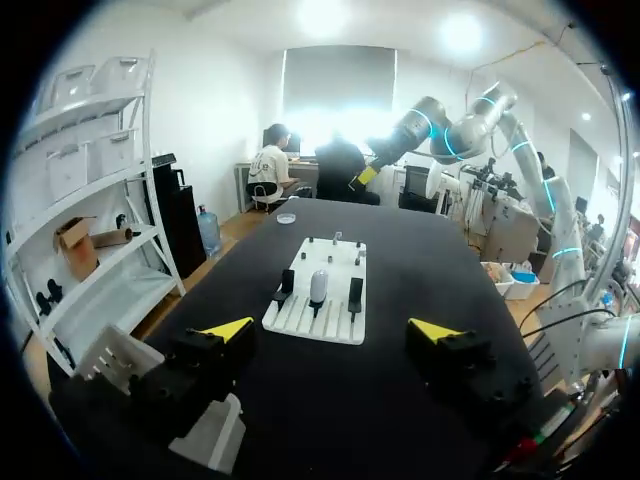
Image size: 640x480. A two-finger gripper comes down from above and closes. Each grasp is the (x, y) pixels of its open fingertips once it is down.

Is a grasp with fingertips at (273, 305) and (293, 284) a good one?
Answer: No

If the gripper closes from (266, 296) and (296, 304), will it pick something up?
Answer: Yes

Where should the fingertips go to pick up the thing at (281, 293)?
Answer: [[267, 290], [301, 298]]

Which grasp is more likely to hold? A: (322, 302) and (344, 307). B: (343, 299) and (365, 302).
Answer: B

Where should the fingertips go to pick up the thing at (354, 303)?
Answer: [[342, 304], [366, 306]]

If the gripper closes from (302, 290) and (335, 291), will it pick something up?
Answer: Yes

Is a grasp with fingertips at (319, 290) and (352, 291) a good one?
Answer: No

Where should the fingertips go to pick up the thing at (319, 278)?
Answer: [[304, 291], [332, 296]]

